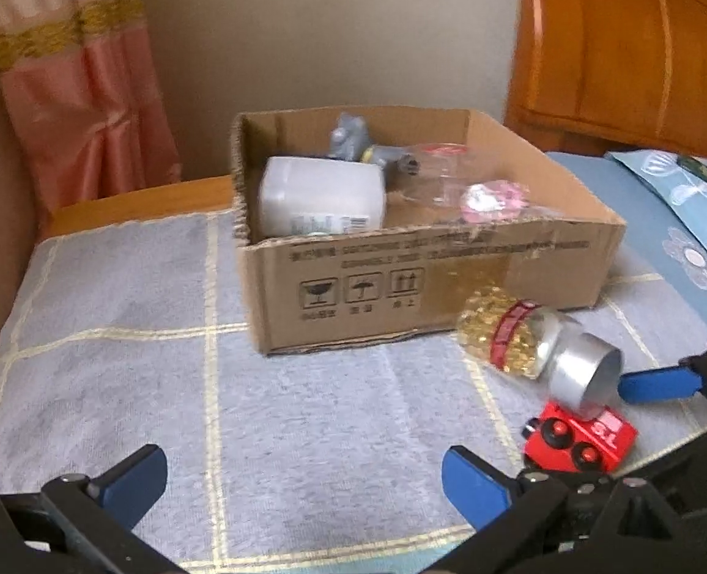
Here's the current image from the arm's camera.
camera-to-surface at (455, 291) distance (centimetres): 26.4
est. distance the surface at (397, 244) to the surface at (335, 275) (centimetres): 3.5
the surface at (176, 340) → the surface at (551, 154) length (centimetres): 81.2
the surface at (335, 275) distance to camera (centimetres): 23.5
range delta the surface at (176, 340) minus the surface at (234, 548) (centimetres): 9.3
